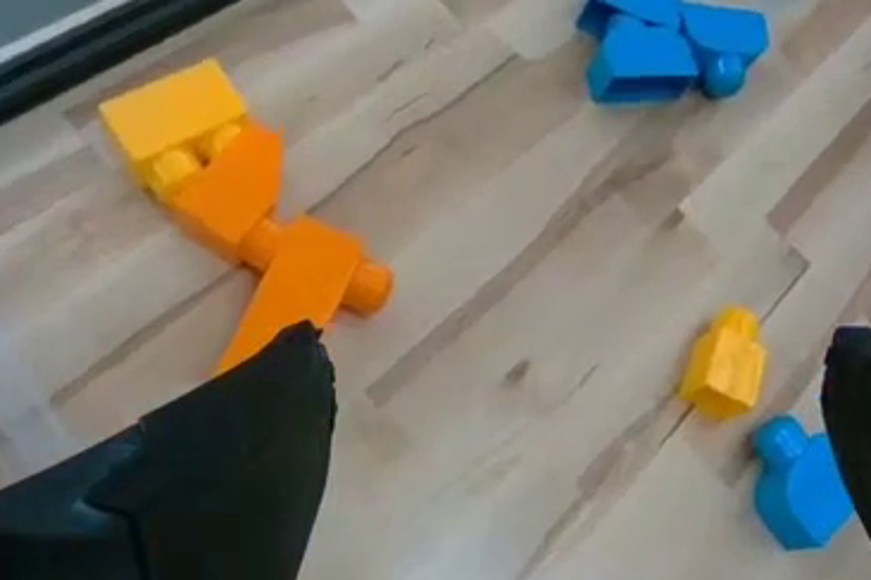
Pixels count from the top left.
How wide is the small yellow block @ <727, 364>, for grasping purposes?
0.038 metres
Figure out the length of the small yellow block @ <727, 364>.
0.064 metres
